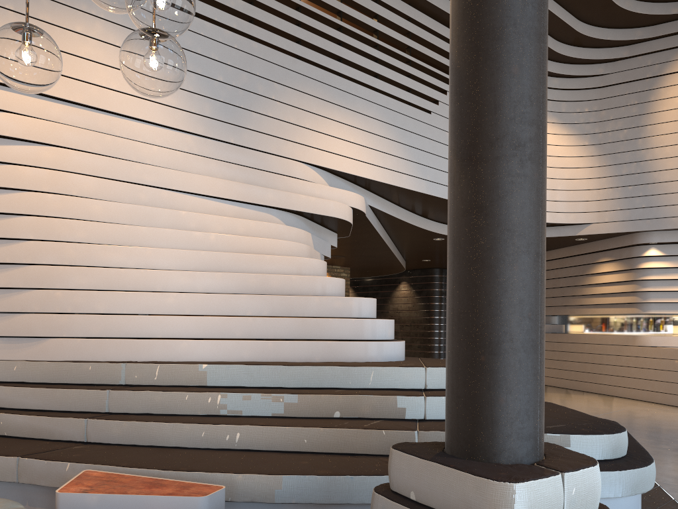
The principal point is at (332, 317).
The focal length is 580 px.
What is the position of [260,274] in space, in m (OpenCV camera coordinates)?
(-0.59, -0.36, 4.83)

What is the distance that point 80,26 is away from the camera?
4.51 m

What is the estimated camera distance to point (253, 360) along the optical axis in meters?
4.46

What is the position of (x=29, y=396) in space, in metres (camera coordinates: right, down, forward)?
(-2.18, 0.57, 4.20)

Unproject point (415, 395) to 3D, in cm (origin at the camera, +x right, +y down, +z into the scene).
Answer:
(57, 53, 401)

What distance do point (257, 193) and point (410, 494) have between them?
3940 millimetres

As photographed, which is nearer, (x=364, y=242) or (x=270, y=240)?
(x=270, y=240)

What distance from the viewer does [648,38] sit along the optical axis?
881 centimetres

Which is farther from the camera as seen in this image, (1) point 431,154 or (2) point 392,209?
(2) point 392,209

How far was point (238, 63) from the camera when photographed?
18.0 ft

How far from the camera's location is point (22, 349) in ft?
14.3

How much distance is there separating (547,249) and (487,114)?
983cm

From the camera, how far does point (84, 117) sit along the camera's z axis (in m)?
4.55

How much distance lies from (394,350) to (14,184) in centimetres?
312

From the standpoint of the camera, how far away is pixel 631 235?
9273 mm

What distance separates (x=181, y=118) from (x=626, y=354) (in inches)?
331

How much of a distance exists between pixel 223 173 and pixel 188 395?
2303 mm

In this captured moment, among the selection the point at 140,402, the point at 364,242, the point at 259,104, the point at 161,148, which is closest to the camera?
the point at 140,402

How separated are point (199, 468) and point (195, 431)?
20.1 inches

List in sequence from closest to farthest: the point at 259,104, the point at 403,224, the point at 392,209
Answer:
the point at 259,104 → the point at 392,209 → the point at 403,224

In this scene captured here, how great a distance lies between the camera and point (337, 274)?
13284mm

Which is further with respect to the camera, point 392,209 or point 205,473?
point 392,209

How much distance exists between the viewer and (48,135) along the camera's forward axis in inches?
171
